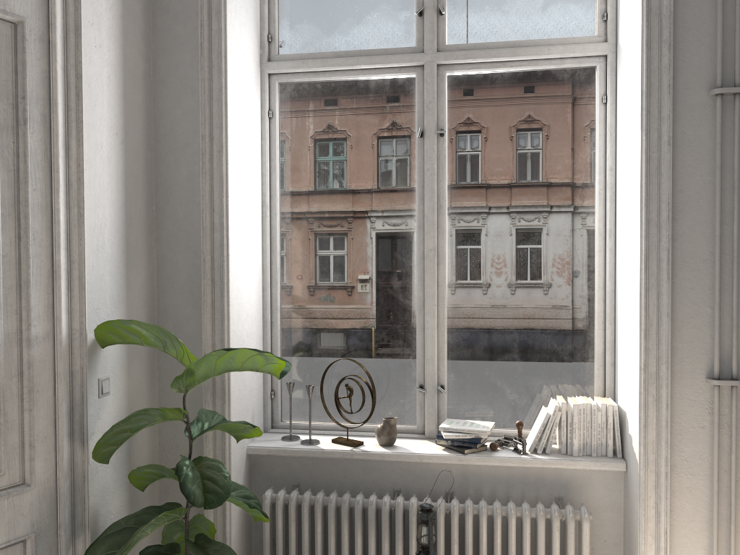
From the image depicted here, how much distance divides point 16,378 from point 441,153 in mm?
2133

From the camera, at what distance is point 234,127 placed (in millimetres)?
2995

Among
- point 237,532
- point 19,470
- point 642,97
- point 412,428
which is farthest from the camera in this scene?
point 412,428

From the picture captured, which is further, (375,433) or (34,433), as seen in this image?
(375,433)

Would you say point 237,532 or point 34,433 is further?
point 237,532

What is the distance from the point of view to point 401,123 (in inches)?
130

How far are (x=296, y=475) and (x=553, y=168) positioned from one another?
199cm

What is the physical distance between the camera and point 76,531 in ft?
7.79

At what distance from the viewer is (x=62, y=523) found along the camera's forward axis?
90.9 inches

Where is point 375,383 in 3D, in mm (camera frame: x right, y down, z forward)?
(28, 525, 3354)

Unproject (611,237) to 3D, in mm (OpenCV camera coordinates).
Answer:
(1170, -221, 3101)

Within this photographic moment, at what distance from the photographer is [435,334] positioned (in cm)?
325

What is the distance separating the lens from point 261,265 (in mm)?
3371

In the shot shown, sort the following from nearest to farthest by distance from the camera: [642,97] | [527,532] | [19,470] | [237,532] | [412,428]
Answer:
[19,470] → [642,97] → [527,532] → [237,532] → [412,428]

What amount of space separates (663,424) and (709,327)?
437mm

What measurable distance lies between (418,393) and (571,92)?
168 cm

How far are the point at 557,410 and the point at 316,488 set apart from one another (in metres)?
1.23

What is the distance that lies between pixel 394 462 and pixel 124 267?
154 cm

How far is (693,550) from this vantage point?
8.66 feet

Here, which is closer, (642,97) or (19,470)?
(19,470)

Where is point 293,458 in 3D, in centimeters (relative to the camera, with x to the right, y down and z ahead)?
(-38, 87, 319)

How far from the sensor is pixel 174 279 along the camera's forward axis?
2.98 metres

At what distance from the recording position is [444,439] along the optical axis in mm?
3079
